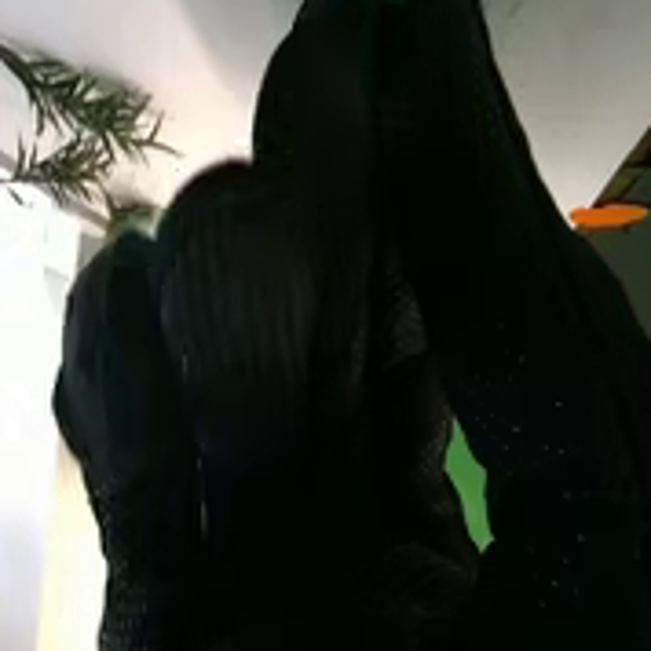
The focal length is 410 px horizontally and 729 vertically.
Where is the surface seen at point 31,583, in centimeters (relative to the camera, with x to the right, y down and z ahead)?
(-194.5, 95.9, 257.7)

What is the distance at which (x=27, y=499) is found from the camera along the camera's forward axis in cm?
262.4

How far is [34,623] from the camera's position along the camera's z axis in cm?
255.5

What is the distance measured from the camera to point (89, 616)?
9.631 feet

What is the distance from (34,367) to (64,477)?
46.9 centimetres

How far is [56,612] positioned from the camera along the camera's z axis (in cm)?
267.7

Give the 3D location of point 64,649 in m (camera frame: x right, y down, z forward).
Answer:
(-1.824, 1.270, 2.738)

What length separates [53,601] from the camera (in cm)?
265.3

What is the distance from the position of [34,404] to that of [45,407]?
89 mm

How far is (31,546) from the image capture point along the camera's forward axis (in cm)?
259.6

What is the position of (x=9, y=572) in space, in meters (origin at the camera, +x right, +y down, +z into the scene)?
(-2.118, 0.931, 2.600)

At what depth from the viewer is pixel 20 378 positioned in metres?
2.685

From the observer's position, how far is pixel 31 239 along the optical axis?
2.733 meters

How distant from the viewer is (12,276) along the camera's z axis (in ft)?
8.973
